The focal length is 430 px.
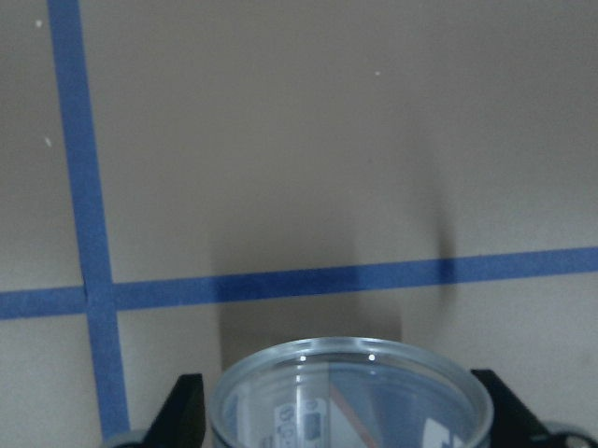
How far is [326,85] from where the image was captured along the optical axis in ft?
0.50

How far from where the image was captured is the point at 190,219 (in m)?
0.15

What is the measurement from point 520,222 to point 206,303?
0.12 metres

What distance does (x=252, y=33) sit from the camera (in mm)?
149

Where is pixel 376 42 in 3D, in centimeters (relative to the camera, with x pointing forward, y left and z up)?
(15.3, -2.7, 6.5)

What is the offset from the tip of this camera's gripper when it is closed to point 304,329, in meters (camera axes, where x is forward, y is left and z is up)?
(0.001, 0.011, 0.019)

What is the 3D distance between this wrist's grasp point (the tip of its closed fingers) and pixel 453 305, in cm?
5.4

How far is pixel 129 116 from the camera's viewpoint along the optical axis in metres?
0.15

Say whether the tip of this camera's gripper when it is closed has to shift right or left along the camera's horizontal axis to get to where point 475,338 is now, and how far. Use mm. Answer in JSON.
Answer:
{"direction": "right", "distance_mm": 56}

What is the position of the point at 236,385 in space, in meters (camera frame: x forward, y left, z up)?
(0.152, 0.022, -0.056)

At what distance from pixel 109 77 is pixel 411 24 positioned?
106 millimetres

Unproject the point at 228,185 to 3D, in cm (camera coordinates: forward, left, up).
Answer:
(15.3, 2.5, 1.4)

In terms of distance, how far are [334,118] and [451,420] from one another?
0.366 ft

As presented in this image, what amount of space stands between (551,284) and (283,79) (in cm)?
12.9

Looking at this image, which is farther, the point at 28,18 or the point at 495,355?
the point at 495,355

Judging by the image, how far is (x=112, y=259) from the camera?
0.499ft

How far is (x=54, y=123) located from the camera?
14.6cm

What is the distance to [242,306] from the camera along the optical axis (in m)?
0.16

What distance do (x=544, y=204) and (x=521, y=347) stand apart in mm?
57

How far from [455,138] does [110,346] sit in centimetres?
14.6

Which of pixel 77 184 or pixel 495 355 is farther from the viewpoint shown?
pixel 495 355

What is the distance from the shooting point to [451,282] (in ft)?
0.54

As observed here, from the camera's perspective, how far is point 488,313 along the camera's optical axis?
167mm

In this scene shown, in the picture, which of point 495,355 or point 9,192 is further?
point 495,355
